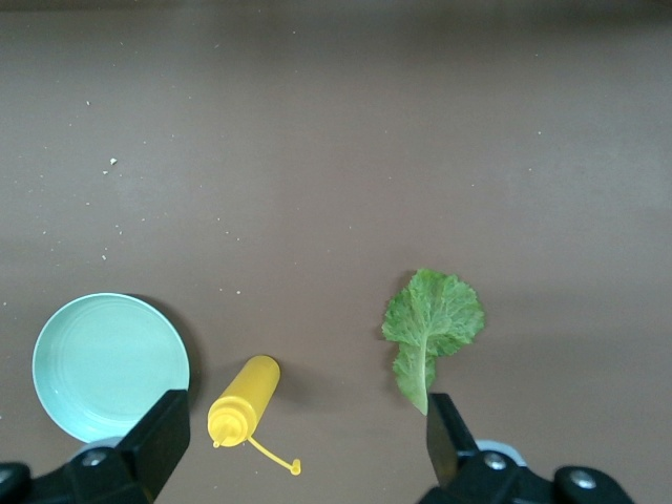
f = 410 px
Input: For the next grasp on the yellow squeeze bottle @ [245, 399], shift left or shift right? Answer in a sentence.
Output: The yellow squeeze bottle @ [245, 399] lies to the gripper's left.
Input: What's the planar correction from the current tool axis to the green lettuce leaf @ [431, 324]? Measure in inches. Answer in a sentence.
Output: The alignment correction needed for the green lettuce leaf @ [431, 324] in the gripper frame is 5.0 inches to the right and 2.6 inches down.
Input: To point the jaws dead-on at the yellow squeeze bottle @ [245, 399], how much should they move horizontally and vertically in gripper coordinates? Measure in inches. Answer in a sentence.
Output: Aligning the claw with the yellow squeeze bottle @ [245, 399] in the gripper frame takes 3.1 inches to the left and 4.3 inches down.
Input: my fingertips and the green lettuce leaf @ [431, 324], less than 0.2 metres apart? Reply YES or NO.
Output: NO.
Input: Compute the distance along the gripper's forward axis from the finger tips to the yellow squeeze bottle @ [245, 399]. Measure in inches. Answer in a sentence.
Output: The forward distance from the fingertips along the gripper's axis to the yellow squeeze bottle @ [245, 399] is 8.7 inches.
